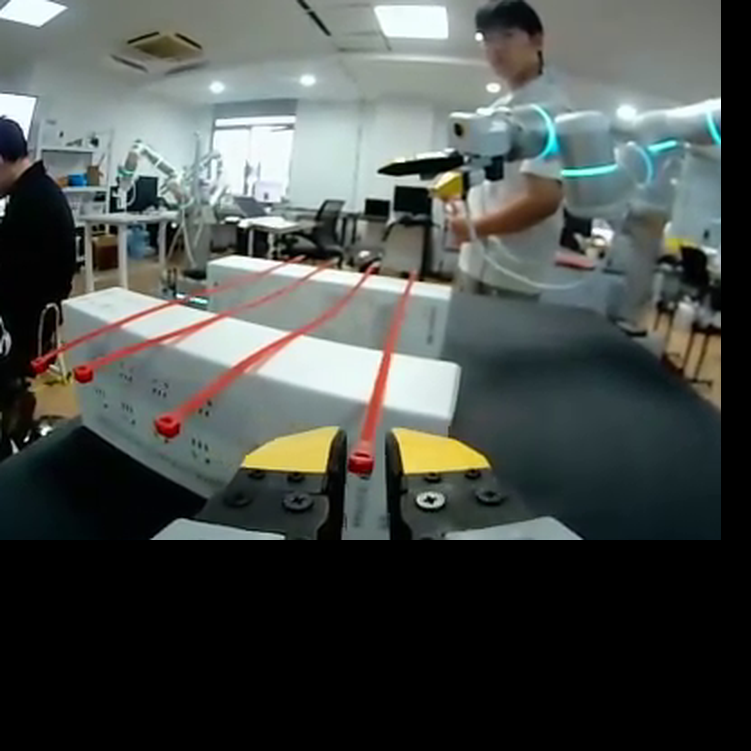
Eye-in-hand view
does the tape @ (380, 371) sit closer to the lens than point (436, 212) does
Yes.
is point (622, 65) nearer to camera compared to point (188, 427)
No.
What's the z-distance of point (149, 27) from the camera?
Roughly 2.75m.
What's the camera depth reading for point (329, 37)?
Roughly 3.34m.
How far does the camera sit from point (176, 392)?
Roughly 0.19m.
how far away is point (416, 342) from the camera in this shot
Roughly 0.38m.
